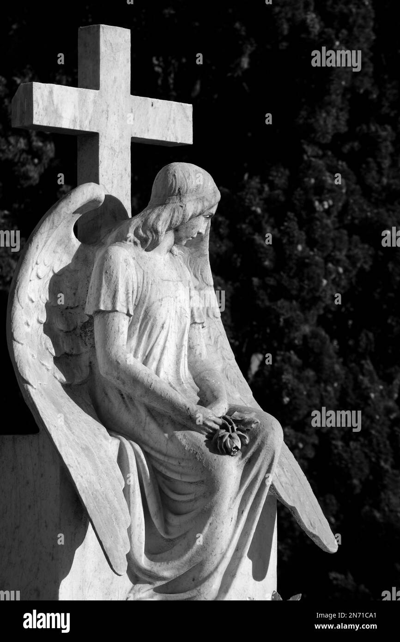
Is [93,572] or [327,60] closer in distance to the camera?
[93,572]

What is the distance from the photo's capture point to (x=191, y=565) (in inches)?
292

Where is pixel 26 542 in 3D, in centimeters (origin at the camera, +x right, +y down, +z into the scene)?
(-80, 102, 745)

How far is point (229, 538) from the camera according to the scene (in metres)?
7.46

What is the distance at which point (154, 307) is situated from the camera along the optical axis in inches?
298

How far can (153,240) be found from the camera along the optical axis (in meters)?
7.65

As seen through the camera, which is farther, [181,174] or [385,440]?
[385,440]

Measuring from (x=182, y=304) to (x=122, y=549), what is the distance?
4.18 ft

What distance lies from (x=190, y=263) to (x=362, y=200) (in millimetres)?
4939

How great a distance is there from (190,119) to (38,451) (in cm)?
200

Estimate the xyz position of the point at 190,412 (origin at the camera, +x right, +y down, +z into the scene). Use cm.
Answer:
(-5, 42, 739)

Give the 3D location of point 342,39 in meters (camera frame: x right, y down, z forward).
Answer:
(1.09, -2.16, 12.39)

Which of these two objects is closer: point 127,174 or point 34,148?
point 127,174

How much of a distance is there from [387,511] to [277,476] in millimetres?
4921

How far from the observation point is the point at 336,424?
40.9ft

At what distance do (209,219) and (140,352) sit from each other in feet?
2.56

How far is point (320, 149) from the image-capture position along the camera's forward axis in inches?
494

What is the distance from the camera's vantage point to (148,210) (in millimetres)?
7656

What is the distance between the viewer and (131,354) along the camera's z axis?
7.48 meters

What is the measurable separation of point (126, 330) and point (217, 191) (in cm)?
84

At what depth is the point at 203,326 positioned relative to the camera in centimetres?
795
